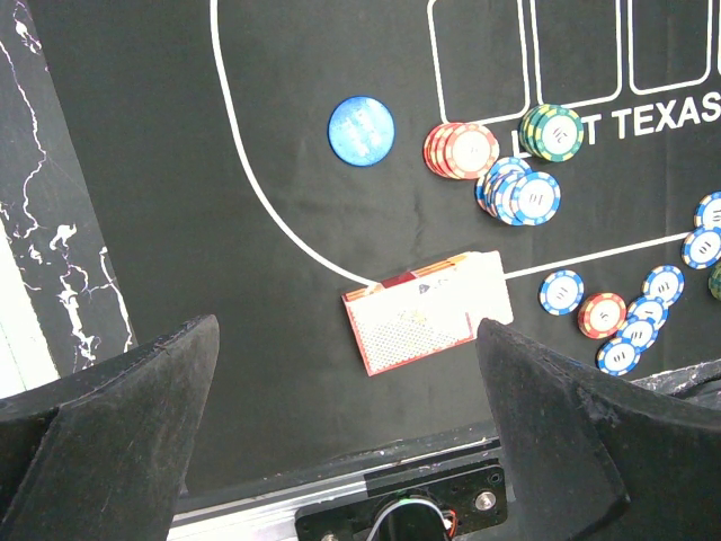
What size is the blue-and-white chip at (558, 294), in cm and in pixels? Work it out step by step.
Actual size ≈ 4.0 cm
Edge pixels: (545, 309), (578, 275)
Size in pixels = sqrt((578 - 545)^2 + (309 - 275)^2) = 47 px
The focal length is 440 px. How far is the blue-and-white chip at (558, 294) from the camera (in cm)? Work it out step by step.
Distance = focal length * actual size / size in pixels = 440 * 4.0 / 47 = 37.4 cm
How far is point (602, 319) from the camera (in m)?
0.379
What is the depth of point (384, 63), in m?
0.317
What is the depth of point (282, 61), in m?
0.307
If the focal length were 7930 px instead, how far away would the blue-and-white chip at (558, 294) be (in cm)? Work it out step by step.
Distance = focal length * actual size / size in pixels = 7930 * 4.0 / 47 = 674.9 cm
